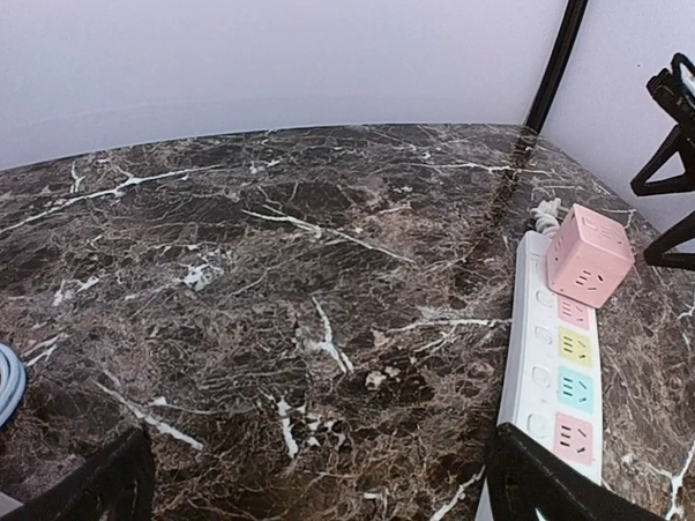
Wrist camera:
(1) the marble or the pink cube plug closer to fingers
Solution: the marble
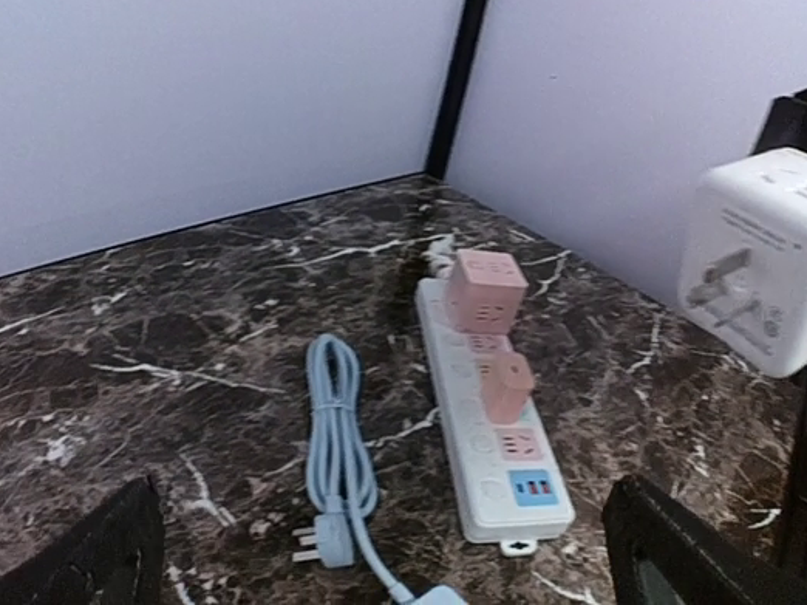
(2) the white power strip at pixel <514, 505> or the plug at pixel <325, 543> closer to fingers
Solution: the plug
